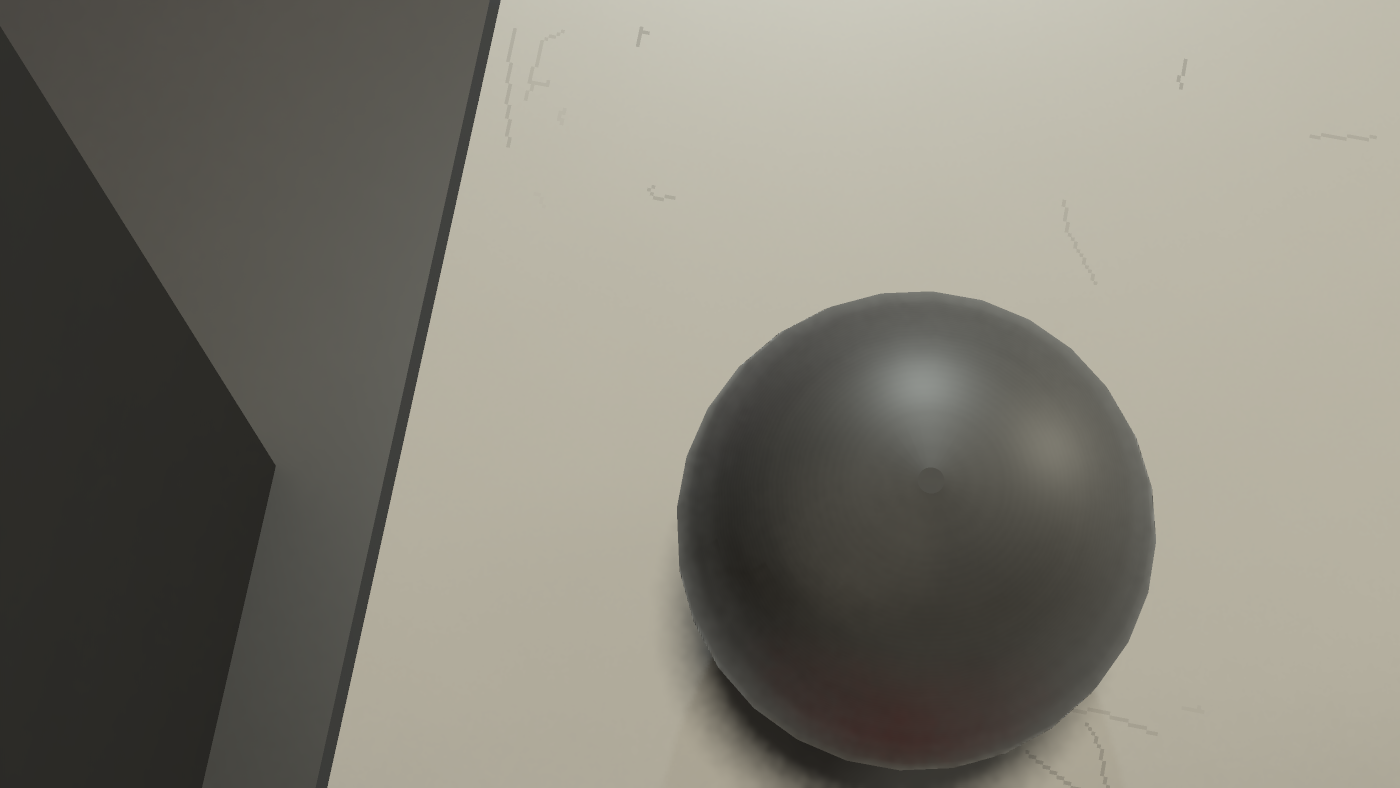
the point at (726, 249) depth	0.486 metres
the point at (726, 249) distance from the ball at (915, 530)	0.090 metres
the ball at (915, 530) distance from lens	0.408 metres
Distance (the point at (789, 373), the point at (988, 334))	0.027 metres
